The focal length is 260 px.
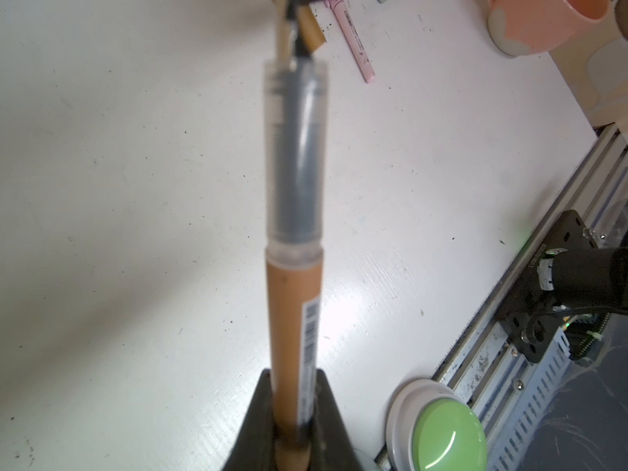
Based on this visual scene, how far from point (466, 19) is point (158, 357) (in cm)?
49.5

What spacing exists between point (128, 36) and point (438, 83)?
321 mm

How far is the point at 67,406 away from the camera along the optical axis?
0.517ft

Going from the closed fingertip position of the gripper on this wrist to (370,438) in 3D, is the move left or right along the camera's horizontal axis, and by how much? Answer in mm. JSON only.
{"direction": "right", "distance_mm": 57}

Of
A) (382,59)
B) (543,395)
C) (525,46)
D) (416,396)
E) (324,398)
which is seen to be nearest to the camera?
(324,398)

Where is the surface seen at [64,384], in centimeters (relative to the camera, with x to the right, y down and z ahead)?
(-16.4, 9.1, 15.8)

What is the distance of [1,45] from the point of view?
166mm

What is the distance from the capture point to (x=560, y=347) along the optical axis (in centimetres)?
34.4

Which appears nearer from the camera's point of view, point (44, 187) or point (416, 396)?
point (44, 187)

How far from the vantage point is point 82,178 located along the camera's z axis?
0.175 meters

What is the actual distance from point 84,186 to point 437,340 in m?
0.333

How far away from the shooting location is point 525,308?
316mm

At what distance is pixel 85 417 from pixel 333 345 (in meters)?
0.184

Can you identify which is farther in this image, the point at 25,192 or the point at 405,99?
the point at 405,99

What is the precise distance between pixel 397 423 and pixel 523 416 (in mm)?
170

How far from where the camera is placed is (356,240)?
25.5 cm

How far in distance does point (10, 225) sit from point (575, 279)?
0.503 metres

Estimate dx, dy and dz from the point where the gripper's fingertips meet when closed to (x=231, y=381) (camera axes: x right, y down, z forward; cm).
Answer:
(-5.6, 5.5, 10.4)

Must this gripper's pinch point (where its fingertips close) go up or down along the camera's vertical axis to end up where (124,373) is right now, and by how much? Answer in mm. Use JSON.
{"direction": "down", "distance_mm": 39}

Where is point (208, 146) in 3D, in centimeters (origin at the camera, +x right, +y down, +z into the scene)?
(-8.9, -6.9, 21.2)

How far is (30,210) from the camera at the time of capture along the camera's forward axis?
0.531ft

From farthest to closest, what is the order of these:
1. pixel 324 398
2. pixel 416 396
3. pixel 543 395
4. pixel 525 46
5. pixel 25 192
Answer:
1. pixel 525 46
2. pixel 543 395
3. pixel 416 396
4. pixel 25 192
5. pixel 324 398

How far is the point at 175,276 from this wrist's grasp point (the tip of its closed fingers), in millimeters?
139

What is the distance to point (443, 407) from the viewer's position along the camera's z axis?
0.231m

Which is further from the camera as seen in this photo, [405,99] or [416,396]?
[405,99]

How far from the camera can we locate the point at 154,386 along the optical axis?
17.8 cm

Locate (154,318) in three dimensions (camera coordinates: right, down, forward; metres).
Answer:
(-0.117, 0.057, 0.182)
